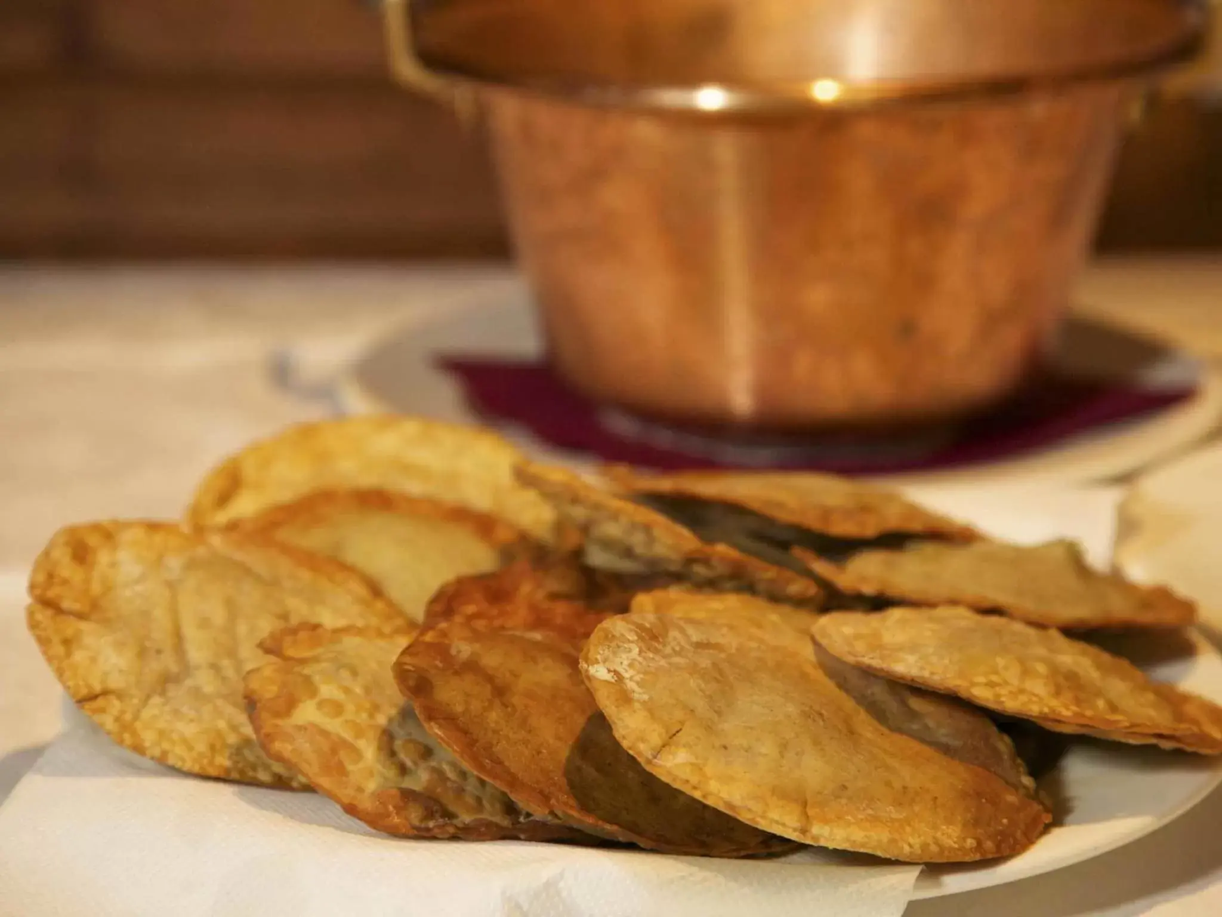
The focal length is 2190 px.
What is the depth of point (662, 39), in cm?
70.2
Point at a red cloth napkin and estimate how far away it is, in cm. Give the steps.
Location: (817, 454)
Endpoints: (468, 405), (1183, 399)
Size in the image = √((1183 - 468)² + (405 - 399)²) = 715 px
Physical size ≈ 21.0 cm
Distance = focal length × physical size / size in the image = 2190 × 21.0 / 715 = 64.3 cm
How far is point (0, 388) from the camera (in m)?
0.73
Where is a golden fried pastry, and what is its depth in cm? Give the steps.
Location: (791, 737)
Endpoints: (593, 639), (1025, 848)
Size in the image = √((1025 - 593)² + (848 - 639)²) = 480 px
Physical size ≈ 8.6 cm
Distance = focal length × physical size / size in the image = 2190 × 8.6 / 480 = 39.2 cm
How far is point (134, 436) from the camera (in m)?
0.68
